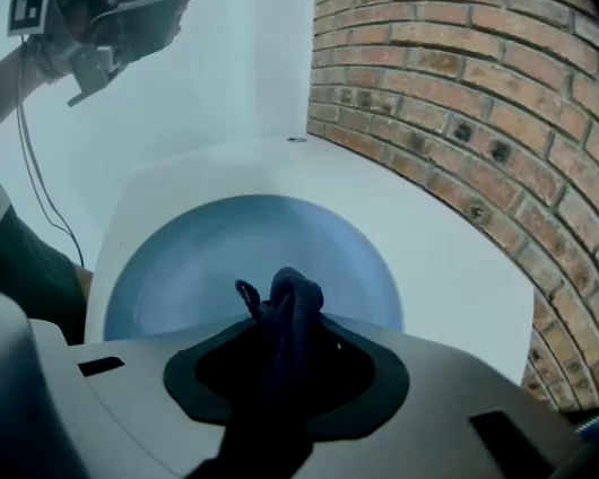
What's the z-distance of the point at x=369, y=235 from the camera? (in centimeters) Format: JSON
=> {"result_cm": 22.3}
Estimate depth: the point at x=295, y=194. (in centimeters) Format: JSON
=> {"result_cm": 27.5}
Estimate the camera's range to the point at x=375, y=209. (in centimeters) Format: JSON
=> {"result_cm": 26.5}
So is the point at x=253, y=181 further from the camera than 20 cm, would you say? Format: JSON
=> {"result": true}
